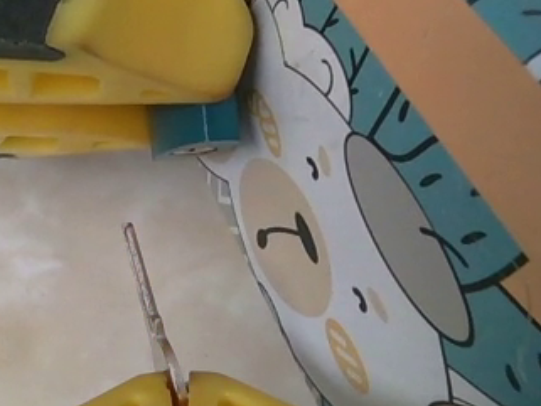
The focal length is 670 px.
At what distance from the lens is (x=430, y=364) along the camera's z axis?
92mm

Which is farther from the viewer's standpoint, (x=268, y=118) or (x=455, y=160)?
(x=268, y=118)

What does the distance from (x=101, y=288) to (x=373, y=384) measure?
9.6 centimetres

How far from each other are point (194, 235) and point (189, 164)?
23mm

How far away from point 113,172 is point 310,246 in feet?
0.335

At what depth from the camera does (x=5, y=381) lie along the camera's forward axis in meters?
0.169

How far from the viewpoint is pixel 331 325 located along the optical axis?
0.374 feet

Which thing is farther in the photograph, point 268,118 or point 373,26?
point 268,118

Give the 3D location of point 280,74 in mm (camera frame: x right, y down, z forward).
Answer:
(1, -21, 107)

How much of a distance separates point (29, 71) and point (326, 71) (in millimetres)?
42

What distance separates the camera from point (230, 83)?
0.352 ft

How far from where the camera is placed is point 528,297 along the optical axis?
76mm

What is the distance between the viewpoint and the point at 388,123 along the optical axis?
3.43 inches

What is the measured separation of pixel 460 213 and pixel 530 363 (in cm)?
1.8

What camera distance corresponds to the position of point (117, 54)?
8.4cm

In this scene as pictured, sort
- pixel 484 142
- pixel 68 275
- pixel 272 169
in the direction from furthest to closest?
pixel 68 275, pixel 272 169, pixel 484 142

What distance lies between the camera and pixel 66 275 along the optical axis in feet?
0.598

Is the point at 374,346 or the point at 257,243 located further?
the point at 257,243

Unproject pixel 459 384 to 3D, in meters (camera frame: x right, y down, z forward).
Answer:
(0.023, 0.023, 0.089)

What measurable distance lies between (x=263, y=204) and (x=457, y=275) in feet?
0.156

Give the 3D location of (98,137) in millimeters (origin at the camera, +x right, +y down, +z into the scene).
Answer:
(-32, -12, 118)

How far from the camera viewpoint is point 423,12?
0.079 meters

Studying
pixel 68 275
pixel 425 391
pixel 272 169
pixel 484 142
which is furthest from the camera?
pixel 68 275
